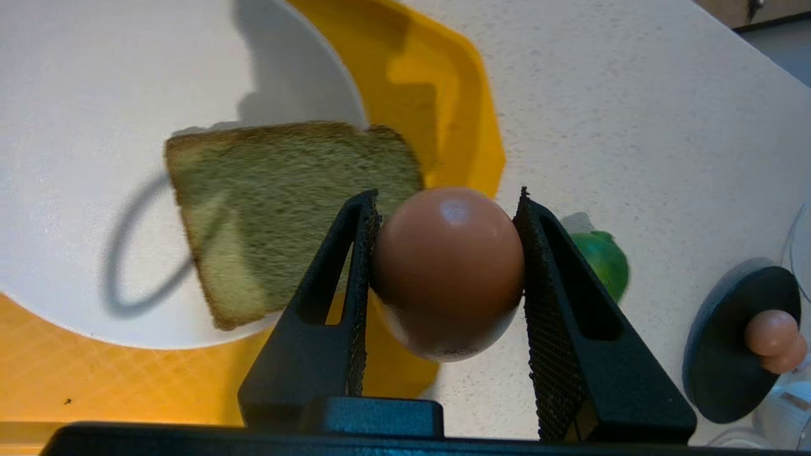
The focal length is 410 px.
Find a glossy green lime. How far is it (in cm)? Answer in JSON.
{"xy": [602, 259], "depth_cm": 30.2}
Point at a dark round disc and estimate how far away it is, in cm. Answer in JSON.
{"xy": [722, 361], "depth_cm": 47.5}
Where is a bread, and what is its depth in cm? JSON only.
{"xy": [279, 209], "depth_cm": 21.9}
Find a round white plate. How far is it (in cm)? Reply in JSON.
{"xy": [94, 126], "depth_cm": 19.8}
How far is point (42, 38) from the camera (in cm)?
18.0
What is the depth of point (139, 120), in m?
0.205
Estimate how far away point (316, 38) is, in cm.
22.1
